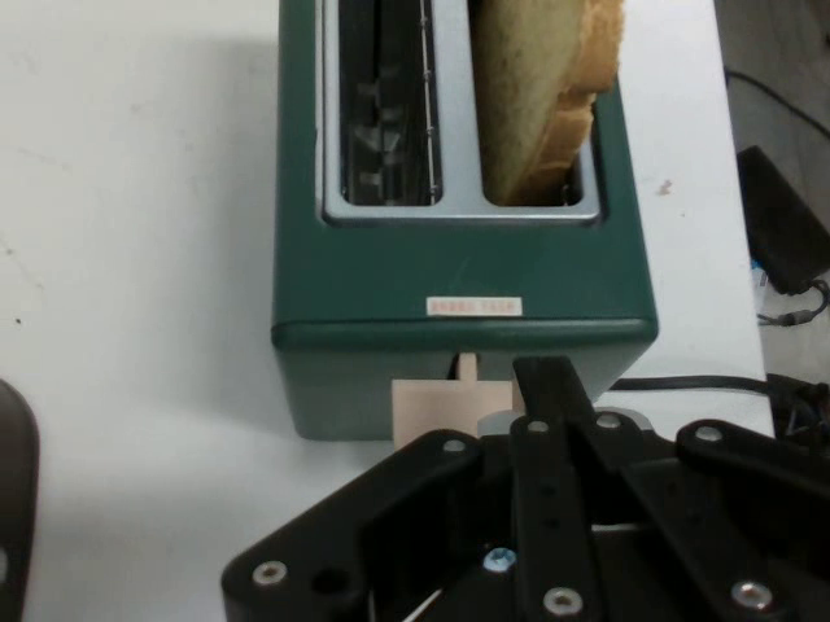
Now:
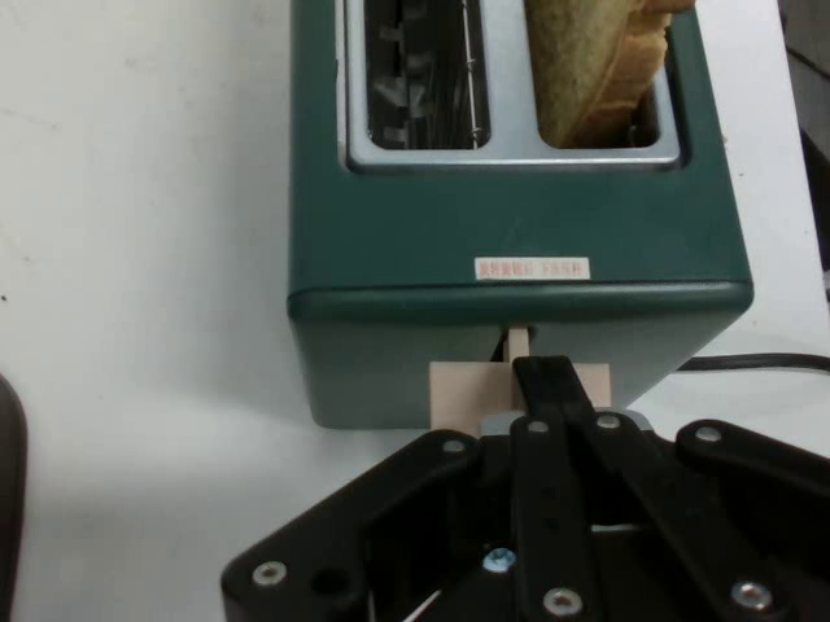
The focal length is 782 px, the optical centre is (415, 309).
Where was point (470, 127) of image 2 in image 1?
[429, 183]
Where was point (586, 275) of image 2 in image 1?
[519, 312]
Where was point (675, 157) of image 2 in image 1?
[595, 214]
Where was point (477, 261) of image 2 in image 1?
[429, 299]
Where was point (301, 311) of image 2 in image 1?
[283, 340]
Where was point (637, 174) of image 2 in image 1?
[564, 228]
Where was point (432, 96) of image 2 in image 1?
[404, 145]
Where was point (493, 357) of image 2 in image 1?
[448, 377]
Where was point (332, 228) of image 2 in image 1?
[310, 271]
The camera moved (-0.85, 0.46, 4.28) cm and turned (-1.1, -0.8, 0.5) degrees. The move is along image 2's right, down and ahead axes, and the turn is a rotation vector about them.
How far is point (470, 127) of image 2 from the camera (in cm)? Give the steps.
Match in image 1: (429, 183)
Lens distortion: small
With the camera's turn undone = (429, 183) rotated by (1.1, 0.8, -0.5) degrees = (439, 167)
Shift in y = 167 - 127 = 40 px
Pixels from centre = 167 - 309 = -142 px
Depth = (focal length * move down - pixels from centre * move ahead) / shift = (782 * 0.46 - (-142) * 4.28) / 40 = (359.72 - (-607.76)) / 40 = 967.48 / 40 = 24.2 cm
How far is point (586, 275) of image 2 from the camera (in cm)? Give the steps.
Match in image 1: (519, 312)
Lens distortion: small
With the camera's turn undone = (519, 312) rotated by (1.1, 0.8, -0.5) degrees = (530, 296)
Shift in x = 530 - 586 = -56 px
Pixels from centre = 530 - 415 = 115 px
Depth = (focal length * move right - pixels from centre * move ahead) / shift = (782 * (-0.85) - 115 * 4.28) / (-56) = (-664.7 - 492.2) / (-56) = -1156.9 / (-56) = 20.7 cm
